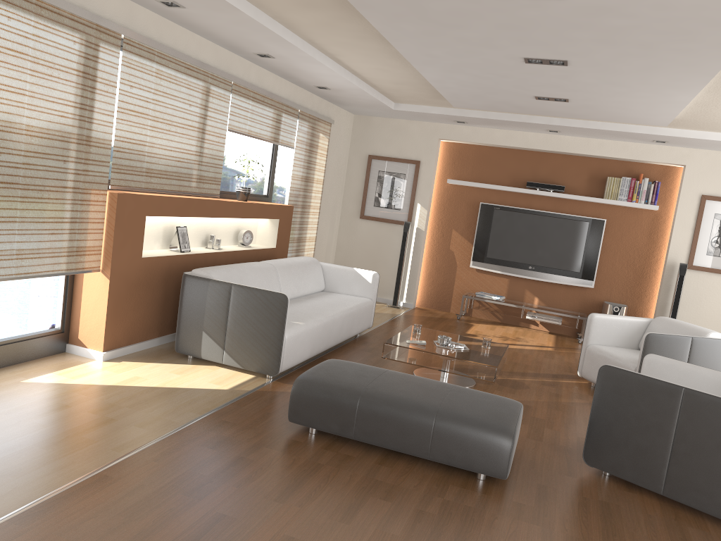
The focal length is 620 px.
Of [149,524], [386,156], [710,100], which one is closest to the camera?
[149,524]

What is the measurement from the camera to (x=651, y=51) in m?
3.75

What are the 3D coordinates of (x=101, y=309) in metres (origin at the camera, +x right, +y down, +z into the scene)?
(-1.84, 0.28, 4.44)

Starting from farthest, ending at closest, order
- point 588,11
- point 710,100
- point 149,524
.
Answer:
point 710,100 > point 588,11 > point 149,524

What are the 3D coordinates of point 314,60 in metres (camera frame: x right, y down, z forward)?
(-0.40, -1.81, 5.38)

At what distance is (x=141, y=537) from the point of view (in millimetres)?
2418

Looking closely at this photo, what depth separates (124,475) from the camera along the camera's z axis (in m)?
2.88

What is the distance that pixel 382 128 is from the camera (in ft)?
28.0

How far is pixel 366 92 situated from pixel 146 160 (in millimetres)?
2820

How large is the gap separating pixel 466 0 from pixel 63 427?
3.09 metres

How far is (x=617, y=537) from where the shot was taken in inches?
116

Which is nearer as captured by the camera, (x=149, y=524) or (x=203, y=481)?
(x=149, y=524)

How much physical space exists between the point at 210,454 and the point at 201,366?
151 cm

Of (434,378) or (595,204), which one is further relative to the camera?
(595,204)

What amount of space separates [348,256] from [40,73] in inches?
217

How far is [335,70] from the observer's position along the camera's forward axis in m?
5.76

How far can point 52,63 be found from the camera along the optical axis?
12.2ft

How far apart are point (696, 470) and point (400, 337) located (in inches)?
97.5

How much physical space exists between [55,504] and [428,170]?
6.61m

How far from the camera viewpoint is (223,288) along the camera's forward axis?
4.58 meters

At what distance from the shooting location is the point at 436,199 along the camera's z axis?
8.61 m

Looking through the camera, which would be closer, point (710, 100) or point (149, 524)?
point (149, 524)

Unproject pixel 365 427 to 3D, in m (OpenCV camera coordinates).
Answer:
(0.03, 0.87, 3.47)
